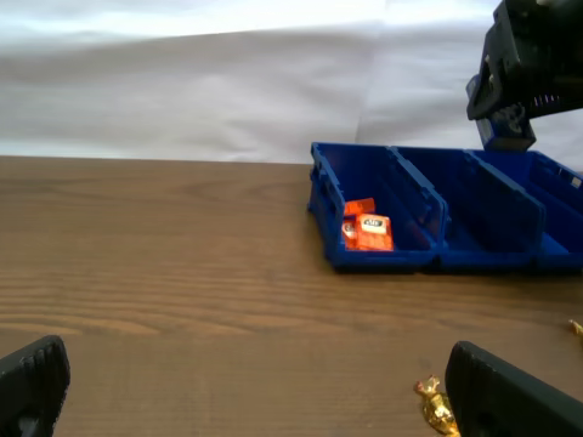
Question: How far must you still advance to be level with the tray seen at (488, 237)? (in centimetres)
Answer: The forward distance from the fingertips along the gripper's pointing direction to the tray seen at (488, 237) is 33 centimetres.

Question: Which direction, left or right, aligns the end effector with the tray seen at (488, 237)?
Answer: Relative to the gripper, the tray seen at (488, 237) is on the right.

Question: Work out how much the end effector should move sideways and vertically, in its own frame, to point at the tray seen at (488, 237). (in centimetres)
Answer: The in-plane displacement from the gripper axis to the tray seen at (488, 237) amounts to 25 centimetres to the right and 14 centimetres down.

